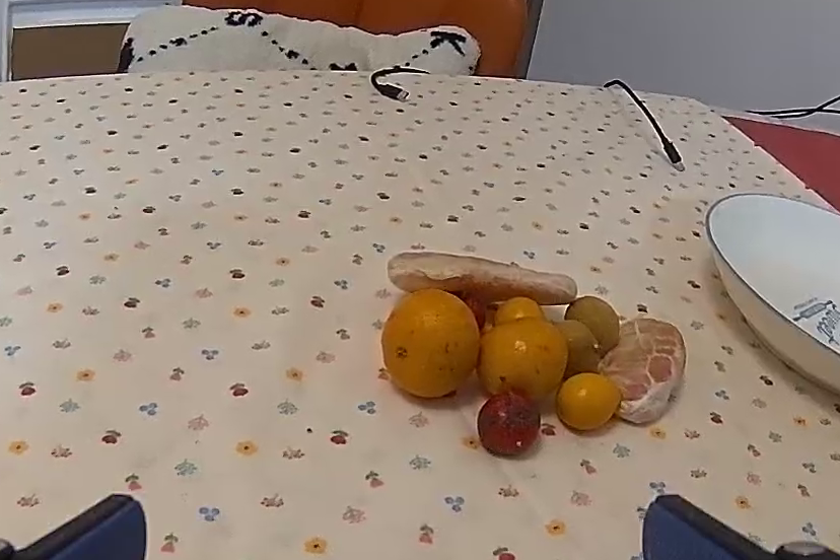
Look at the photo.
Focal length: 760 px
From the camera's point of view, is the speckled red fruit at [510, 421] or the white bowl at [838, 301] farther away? white bowl
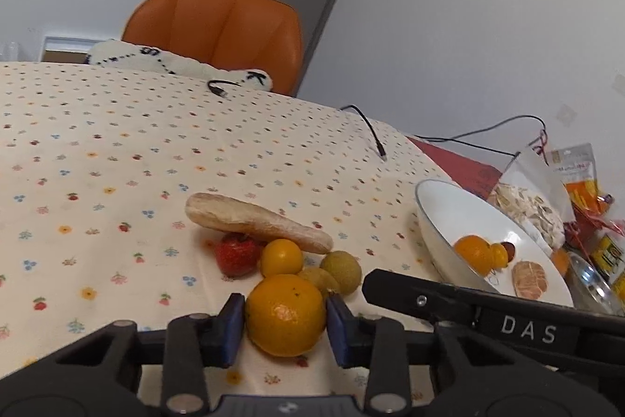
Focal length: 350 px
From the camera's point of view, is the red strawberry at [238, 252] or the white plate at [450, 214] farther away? white plate
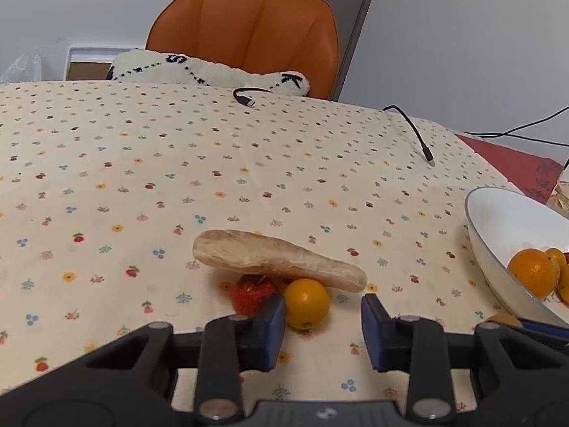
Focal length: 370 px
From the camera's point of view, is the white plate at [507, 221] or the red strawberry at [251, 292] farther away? white plate
